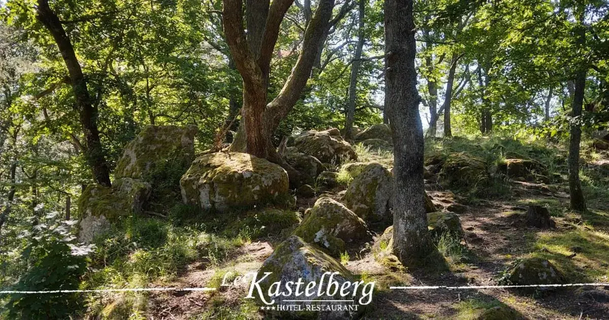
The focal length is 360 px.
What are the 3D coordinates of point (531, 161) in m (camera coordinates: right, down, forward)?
(6.64, 0.04, 10.63)

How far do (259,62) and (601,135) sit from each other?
12.2 meters

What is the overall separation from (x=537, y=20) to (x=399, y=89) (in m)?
3.58

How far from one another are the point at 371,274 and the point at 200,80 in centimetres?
876

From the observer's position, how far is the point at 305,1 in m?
18.2

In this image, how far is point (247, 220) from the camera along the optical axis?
730 centimetres

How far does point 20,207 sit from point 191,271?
13.3 m

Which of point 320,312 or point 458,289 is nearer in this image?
point 320,312

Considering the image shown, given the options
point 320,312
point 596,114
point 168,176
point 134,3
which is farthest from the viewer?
point 134,3

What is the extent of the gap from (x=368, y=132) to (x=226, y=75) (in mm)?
6218

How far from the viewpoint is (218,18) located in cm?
1694

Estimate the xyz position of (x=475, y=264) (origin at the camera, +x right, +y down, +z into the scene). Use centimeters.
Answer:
(249, 153, 532)

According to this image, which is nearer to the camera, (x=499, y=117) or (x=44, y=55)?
(x=44, y=55)

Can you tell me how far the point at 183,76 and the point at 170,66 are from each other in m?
1.61

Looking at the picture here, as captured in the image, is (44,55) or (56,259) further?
(44,55)

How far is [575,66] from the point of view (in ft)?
18.4

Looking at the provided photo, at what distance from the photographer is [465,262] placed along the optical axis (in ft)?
17.8

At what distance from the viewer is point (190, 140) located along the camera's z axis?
393 inches

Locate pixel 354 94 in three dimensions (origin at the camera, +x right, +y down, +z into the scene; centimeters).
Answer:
(206, -270, 1504)

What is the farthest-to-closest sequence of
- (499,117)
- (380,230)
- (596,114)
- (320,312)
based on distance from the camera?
(499,117), (380,230), (596,114), (320,312)

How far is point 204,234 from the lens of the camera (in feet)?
22.3

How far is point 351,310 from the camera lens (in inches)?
154

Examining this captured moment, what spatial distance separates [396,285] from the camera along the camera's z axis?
188 inches
